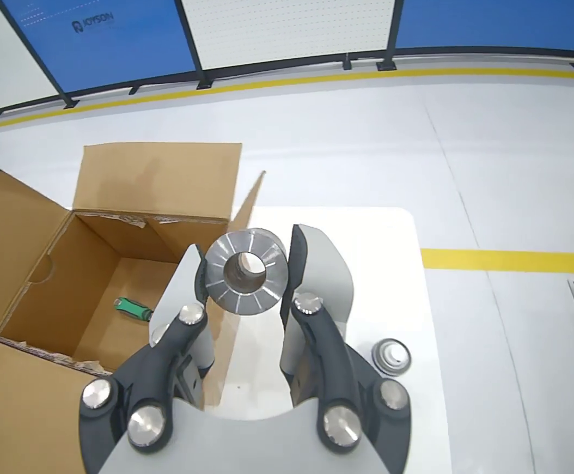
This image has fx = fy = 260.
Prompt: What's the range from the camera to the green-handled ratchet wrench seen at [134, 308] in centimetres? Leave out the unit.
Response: 45

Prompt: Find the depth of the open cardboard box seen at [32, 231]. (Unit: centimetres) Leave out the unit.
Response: 37

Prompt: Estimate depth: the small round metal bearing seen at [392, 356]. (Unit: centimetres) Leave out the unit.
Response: 32

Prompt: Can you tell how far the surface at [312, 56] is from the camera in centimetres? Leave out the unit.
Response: 204

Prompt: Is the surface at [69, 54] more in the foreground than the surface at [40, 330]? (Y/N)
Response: N

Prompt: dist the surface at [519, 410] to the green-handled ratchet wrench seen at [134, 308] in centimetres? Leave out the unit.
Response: 119

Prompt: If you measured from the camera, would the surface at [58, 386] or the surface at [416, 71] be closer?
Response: surface at [58, 386]

